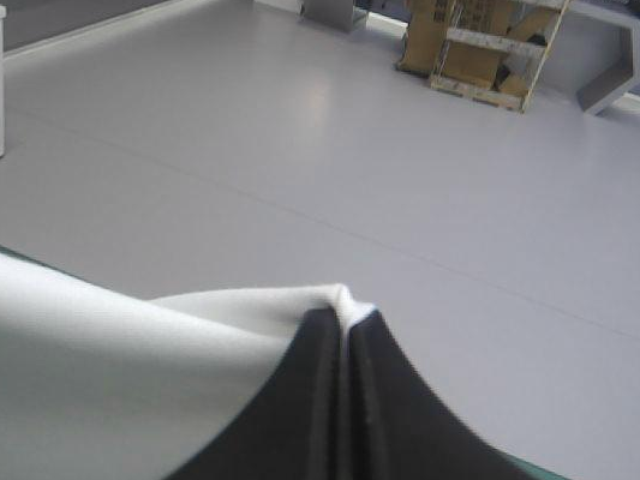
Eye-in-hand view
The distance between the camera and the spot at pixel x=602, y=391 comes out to 2.0 m.
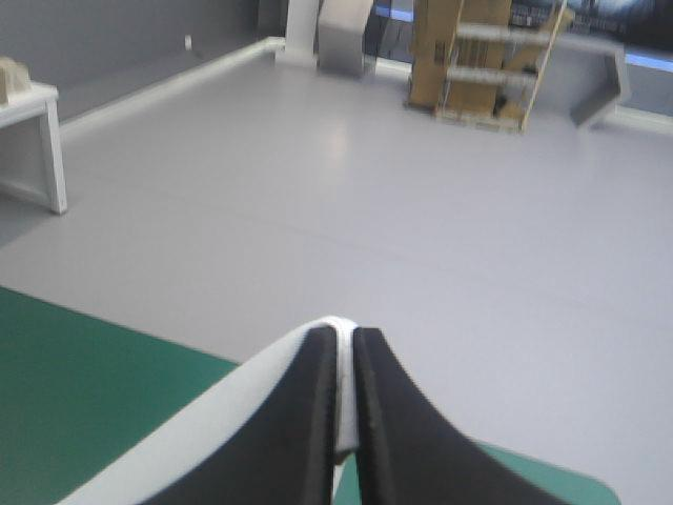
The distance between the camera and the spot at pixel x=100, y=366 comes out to 0.7 m.
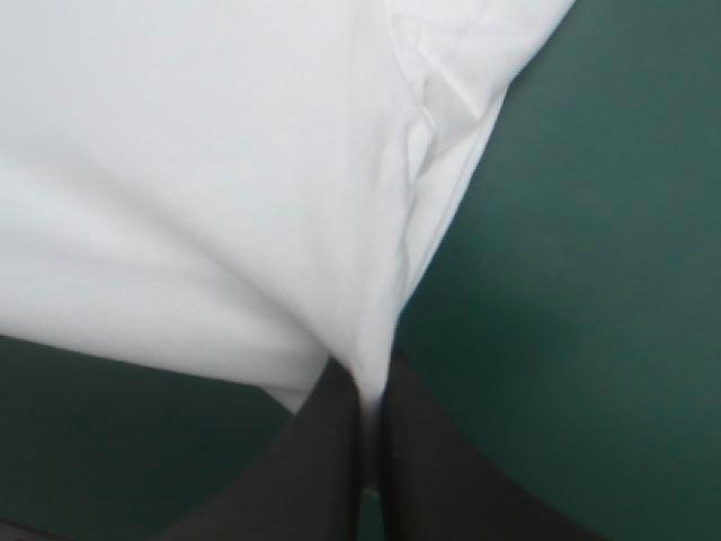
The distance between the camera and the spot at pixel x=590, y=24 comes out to 0.2 m.
